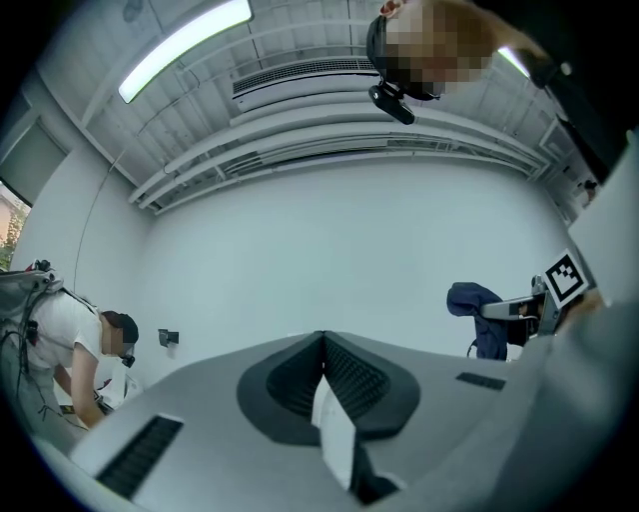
**Question:** Distance of the spot at [189, 258] from the lens?
**Answer:** 108.4 centimetres.

**Question:** What's the camera depth reading for the spot at [413, 184]?
**Answer:** 107.4 centimetres.

**Question:** What's the 3D distance the spot at [413, 184] to the spot at [216, 325]?
**Answer:** 184.5 centimetres.

**Question:** Need depth of the spot at [242, 154] from the camera.
**Answer:** 104.2 centimetres.

**Question:** Camera-to-spot at [216, 325] range?
**Answer:** 84.3 centimetres.

**Question:** What's the camera depth reading for the spot at [404, 258]?
**Answer:** 85.9 centimetres.

**Question:** Give the depth of the spot at [346, 244] relative to the camera.
**Answer:** 94.5 centimetres.

**Question:** How far from the camera would you say the spot at [210, 194] is?
**Answer:** 136.8 centimetres.

